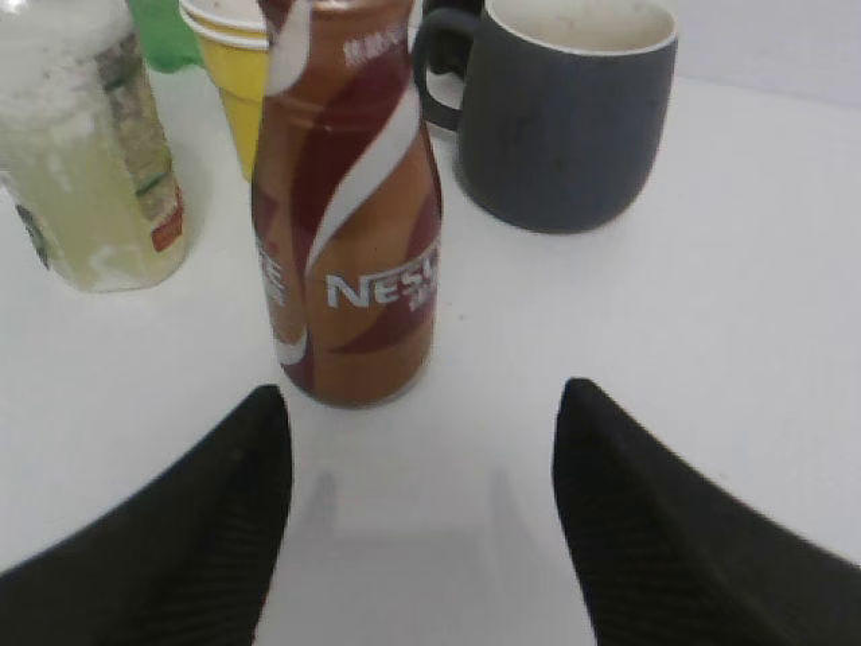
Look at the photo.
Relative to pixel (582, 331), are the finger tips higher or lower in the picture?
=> The finger tips are lower in the picture.
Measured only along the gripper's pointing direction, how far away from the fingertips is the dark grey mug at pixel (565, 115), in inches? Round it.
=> Measured along the approach axis, the fingertips are short of the dark grey mug at pixel (565, 115) by 6in.
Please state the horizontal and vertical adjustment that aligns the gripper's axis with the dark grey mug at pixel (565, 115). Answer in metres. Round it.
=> The in-plane displacement from the gripper axis to the dark grey mug at pixel (565, 115) amounts to 0.06m to the right and 0.03m up.
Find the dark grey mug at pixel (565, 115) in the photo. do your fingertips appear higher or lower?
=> In the photo, the fingertips appear lower than the dark grey mug at pixel (565, 115).
